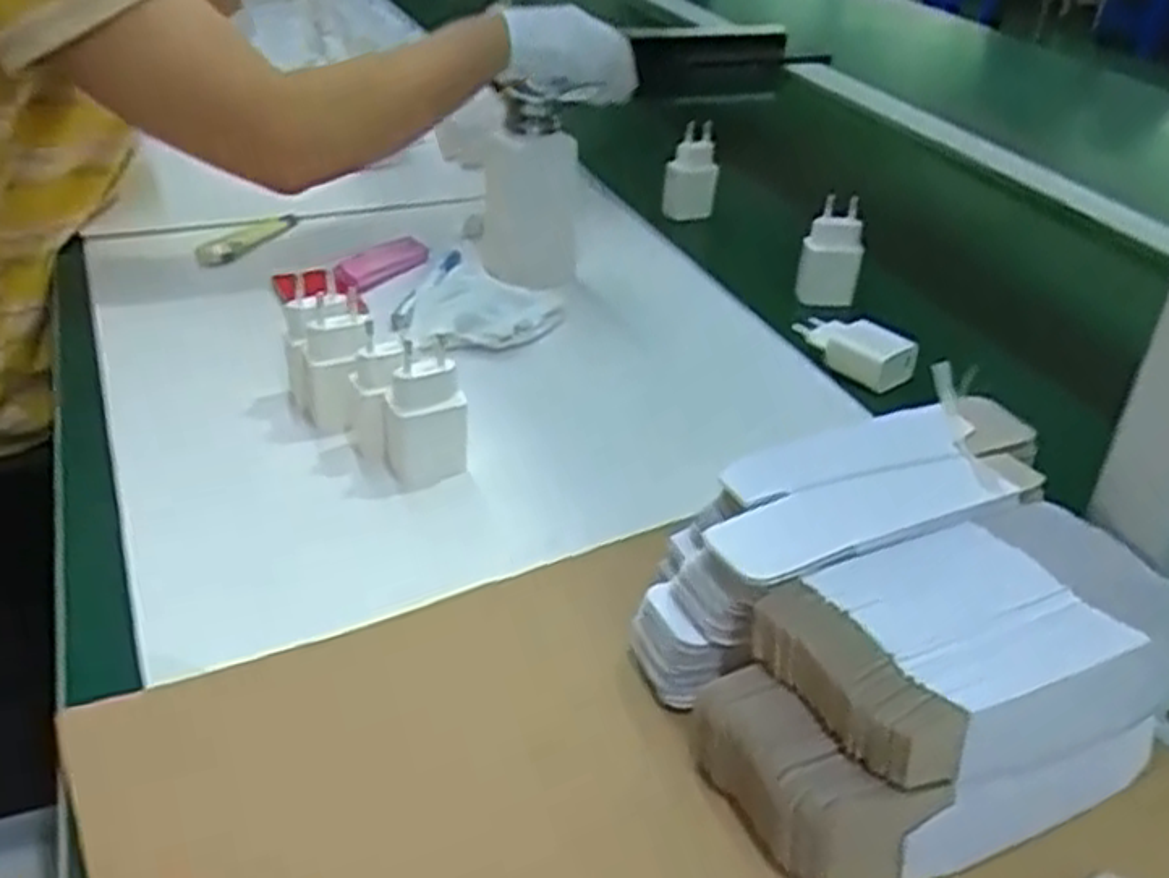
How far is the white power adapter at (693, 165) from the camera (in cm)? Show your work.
Edges: (693, 120), (682, 222)
Real size ≈ 8.8 cm
Size in pixels = √((693 − 682)² + (222 − 120)²) = 103 px
Focal length ≈ 1070 px
Distance = focal length × real size ÷ size in pixels = 1070 × 8.8 ÷ 103 = 91.4 cm
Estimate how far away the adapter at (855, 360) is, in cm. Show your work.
Edges: (797, 323), (910, 379)
Real size ≈ 8.4 cm
Size in pixels = √((910 − 797)² + (379 − 323)²) = 126 px
Distance = focal length × real size ÷ size in pixels = 1070 × 8.4 ÷ 126 = 71.3 cm
